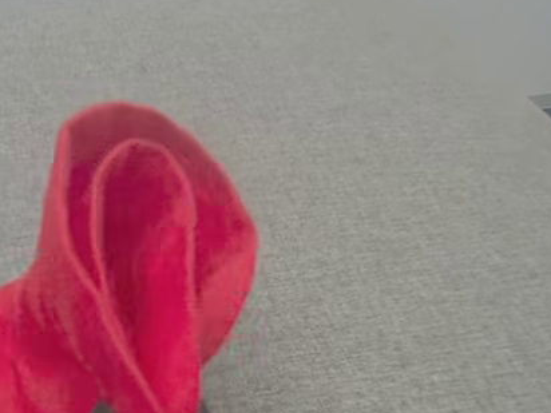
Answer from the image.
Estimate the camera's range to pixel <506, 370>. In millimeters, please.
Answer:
roughly 178 millimeters
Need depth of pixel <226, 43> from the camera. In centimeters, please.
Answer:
roughly 31.3 centimeters
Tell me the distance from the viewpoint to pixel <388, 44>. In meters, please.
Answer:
roughly 0.328 meters
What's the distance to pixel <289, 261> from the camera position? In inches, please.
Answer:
roughly 7.8 inches
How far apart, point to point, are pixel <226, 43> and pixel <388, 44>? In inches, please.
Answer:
roughly 2.9 inches
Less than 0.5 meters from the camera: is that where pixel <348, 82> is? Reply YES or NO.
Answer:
YES
